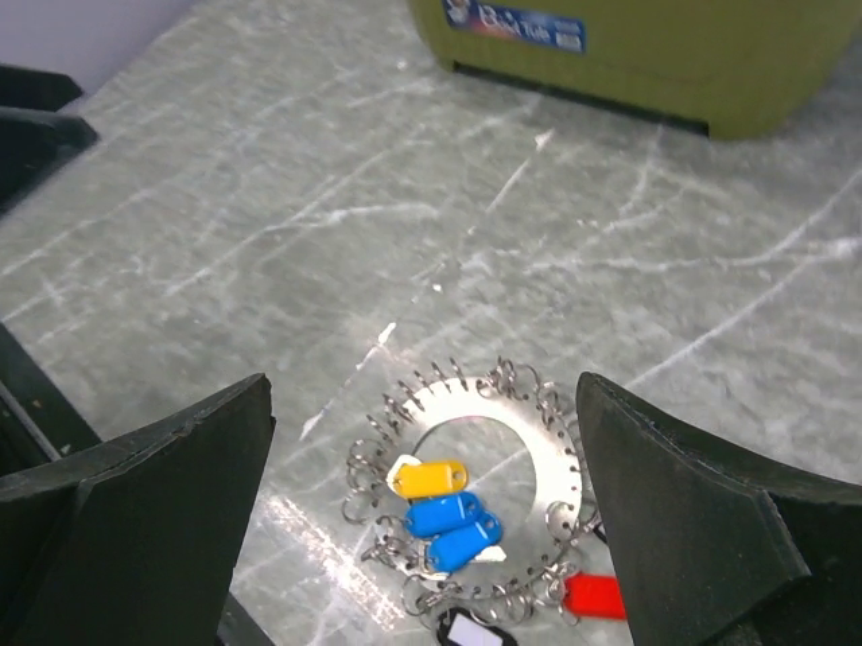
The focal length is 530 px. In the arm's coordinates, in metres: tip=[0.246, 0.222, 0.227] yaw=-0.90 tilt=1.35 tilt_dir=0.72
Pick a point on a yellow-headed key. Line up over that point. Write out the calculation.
Yellow-headed key: pixel (433, 478)
Going straight down, the gripper lands at: (511, 497)
Gap right in the image ≈ -0.049 m
Gap up in the image ≈ 0.012 m
Image right, in the arm's axes = (cos(yaw), sin(yaw)) = (cos(-0.90), sin(-0.90)) = (0.622, -0.783)
Image up, in the arm's axes = (-sin(yaw), cos(yaw)) = (0.783, 0.622)
Move = gap right * image right + gap up * image up = -0.049 * (0.622, -0.783) + 0.012 * (0.783, 0.622) = (-0.021, 0.046) m
Target = tip + move = (0.246, 0.222) + (-0.021, 0.046) = (0.225, 0.268) m
Distance to move = sqrt((-0.021)^2 + 0.046^2) = 0.051 m
Lined up before the move (within 0.02 m)? 0.051 >= 0.02, so no
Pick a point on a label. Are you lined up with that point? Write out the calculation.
Label: pixel (555, 27)
Going straight down, the gripper lands at: (511, 497)
Gap right in the image ≈ 0.061 m
Gap up in the image ≈ 0.313 m
Image right, in the arm's axes = (cos(yaw), sin(yaw)) = (cos(-0.90), sin(-0.90)) = (0.622, -0.783)
Image up, in the arm's axes = (-sin(yaw), cos(yaw)) = (0.783, 0.622)
Move = gap right * image right + gap up * image up = 0.061 * (0.622, -0.783) + 0.313 * (0.783, 0.622) = (0.283, 0.147) m
Target = tip + move = (0.246, 0.222) + (0.283, 0.147) = (0.529, 0.369) m
Distance to move = sqrt(0.283^2 + 0.147^2) = 0.319 m
Lined up (within 0.02 m)? 0.319 >= 0.02, so no
